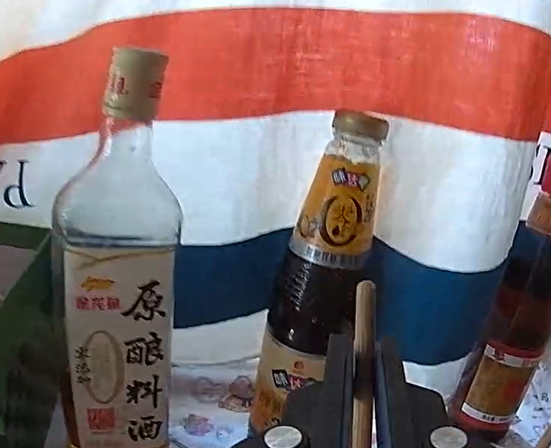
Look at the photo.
[request] What depth does the camera see the surface at (140, 440) at?
1) 138 mm 2) 259 mm
[reply] 2) 259 mm
[request] What depth does the camera see the surface at (94, 362) at?
1) 229 mm 2) 354 mm 3) 545 mm 4) 149 mm
[reply] 1) 229 mm
[request] What depth does the camera see the surface at (246, 133) at?
1) 426 mm 2) 688 mm 3) 263 mm 4) 163 mm
[reply] 3) 263 mm
[request] What depth does the camera see the surface at (450, 370) at?
1) 133 mm 2) 268 mm
[reply] 2) 268 mm
